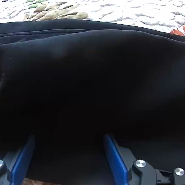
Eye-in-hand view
The surface at 161,79 has a depth from the camera of 10.0 centimetres.
The camera is separated from the surface at 116,44 by 9.3 centimetres.
Seen from the camera, of the surface at 63,27 and the surface at 151,162 the further one is the surface at 63,27.
By my estimate, the surface at 180,102 is 9.9 centimetres from the camera.
distance from the surface at 63,27 to the surface at 116,44 is roughly 8.7 centimetres
The z-distance from the camera to the surface at 139,9 is 16.2 centimetres.
The surface at 66,169 appears at a camera distance of 9.8 centimetres.
The 3D distance between the surface at 139,9 and the surface at 66,169 comes to 20.1 centimetres.
